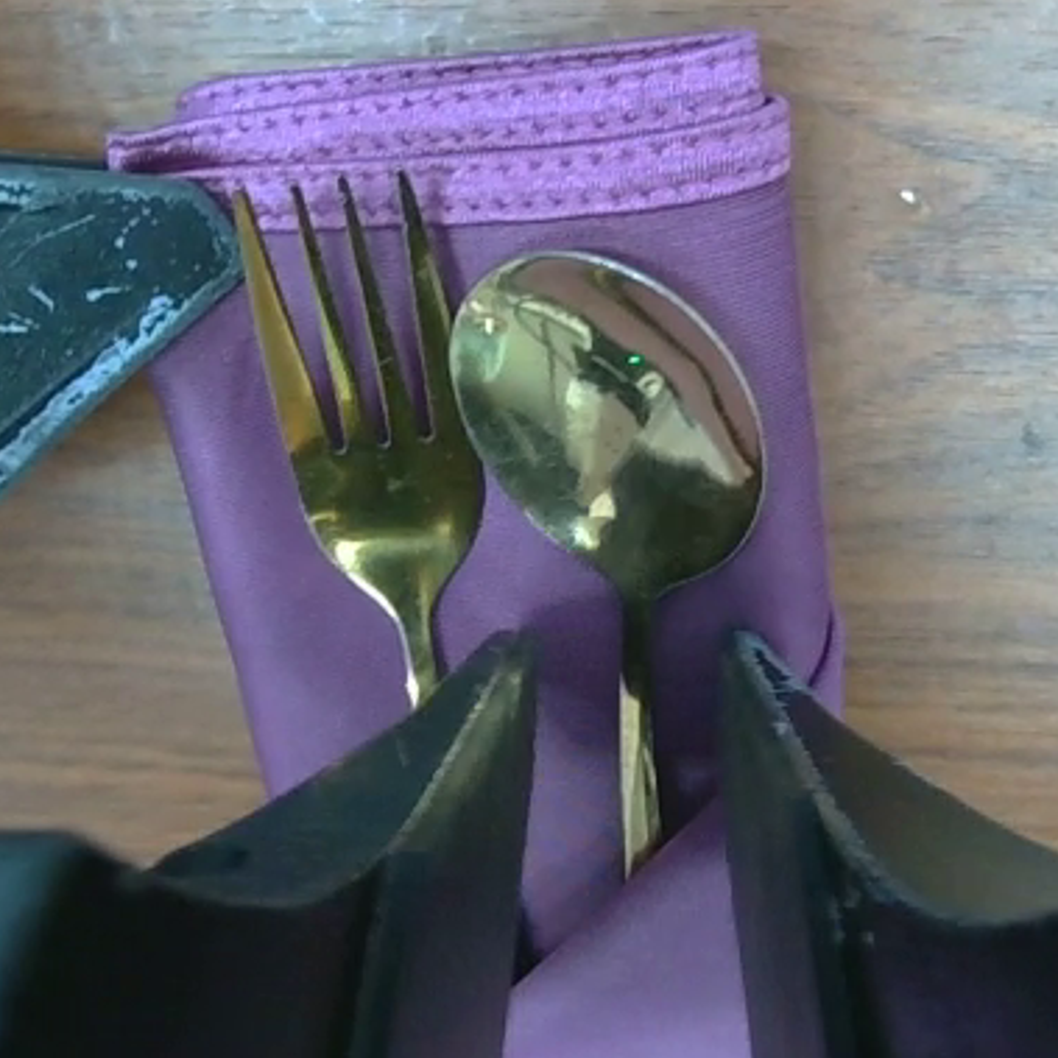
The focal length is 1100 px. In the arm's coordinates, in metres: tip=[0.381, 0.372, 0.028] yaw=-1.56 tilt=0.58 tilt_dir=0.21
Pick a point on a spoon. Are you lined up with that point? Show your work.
Spoon: pixel (607, 408)
Going straight down, the gripper lands at: (623, 654)
Error right in the image ≈ -0.001 m
Error up in the image ≈ 0.036 m
Image right, in the arm's axes = (cos(yaw), sin(yaw)) = (cos(-1.56), sin(-1.56)) = (0.011, -1.000)
Image up, in the arm's axes = (-sin(yaw), cos(yaw)) = (1.000, 0.011)
Move = error right · image right + error up · image up = -0.001 · (0.011, -1.000) + 0.036 · (1.000, 0.011) = (0.036, 0.001) m
New position = tip + move = (0.381, 0.372) + (0.036, 0.001) = (0.417, 0.373) m
Distance to move = √(0.036² + 0.001²) = 0.036 m
Lined up (within 0.02 m)? 0.036 ≥ 0.02, so no
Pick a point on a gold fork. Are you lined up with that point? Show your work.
Gold fork: pixel (392, 492)
Going straight down, the gripper lands at: (623, 654)
Error right in the image ≈ -0.028 m
Error up in the image ≈ 0.024 m
Image right, in the arm's axes = (cos(yaw), sin(yaw)) = (cos(-1.56), sin(-1.56)) = (0.011, -1.000)
Image up, in the arm's axes = (-sin(yaw), cos(yaw)) = (1.000, 0.011)
Move = error right · image right + error up · image up = -0.028 · (0.011, -1.000) + 0.024 · (1.000, 0.011) = (0.024, 0.028) m
New position = tip + move = (0.381, 0.372) + (0.024, 0.028) = (0.405, 0.400) m
Distance to move = √(0.024² + 0.028²) = 0.037 m
Lined up (within 0.02 m)? 0.037 ≥ 0.02, so no
